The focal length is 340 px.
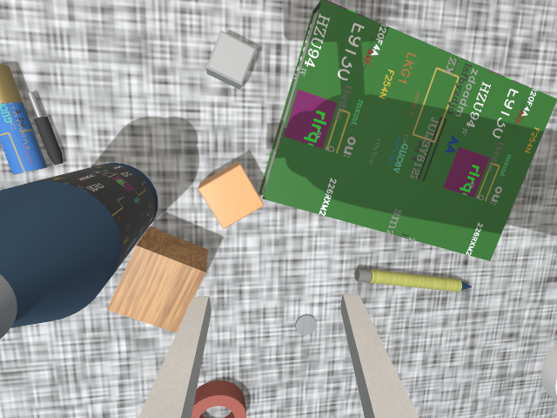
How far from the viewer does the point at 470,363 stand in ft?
1.20

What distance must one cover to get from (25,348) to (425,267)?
35.6 centimetres

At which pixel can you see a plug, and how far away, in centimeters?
(46, 132), 24.3 centimeters

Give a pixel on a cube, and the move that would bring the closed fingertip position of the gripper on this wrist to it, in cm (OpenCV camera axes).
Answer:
(230, 195), offset (-3.4, -3.5, 15.6)

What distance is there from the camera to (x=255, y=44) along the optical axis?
262 millimetres

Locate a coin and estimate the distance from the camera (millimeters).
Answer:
[305,325], 318 millimeters

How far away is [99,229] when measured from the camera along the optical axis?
0.483ft

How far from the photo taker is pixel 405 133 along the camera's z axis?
271 mm

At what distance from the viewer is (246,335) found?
31.2 centimetres

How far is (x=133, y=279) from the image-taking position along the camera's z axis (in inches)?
9.16

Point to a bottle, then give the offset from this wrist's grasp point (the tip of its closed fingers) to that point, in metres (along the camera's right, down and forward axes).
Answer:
(68, 239), offset (-0.081, -0.013, 0.041)

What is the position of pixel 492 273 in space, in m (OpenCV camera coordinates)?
(0.215, 0.065, 0.345)

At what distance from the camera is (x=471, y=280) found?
342mm

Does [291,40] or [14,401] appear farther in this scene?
[14,401]

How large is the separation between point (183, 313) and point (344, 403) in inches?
8.22

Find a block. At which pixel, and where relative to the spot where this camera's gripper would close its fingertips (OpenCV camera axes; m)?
(230, 60), offset (-0.033, -0.127, 0.145)

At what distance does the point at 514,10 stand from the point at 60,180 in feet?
1.20

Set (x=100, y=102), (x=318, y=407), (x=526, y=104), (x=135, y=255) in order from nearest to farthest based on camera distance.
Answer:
(x=135, y=255) → (x=100, y=102) → (x=526, y=104) → (x=318, y=407)

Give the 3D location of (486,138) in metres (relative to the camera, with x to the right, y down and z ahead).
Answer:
(0.173, -0.059, 0.285)

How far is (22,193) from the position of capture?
13.6 cm

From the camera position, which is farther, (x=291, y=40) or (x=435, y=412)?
(x=435, y=412)

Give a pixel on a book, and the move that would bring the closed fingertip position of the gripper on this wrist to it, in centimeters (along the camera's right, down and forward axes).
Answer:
(402, 136), offset (9.9, -8.2, 18.0)

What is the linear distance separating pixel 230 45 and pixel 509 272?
34.0cm
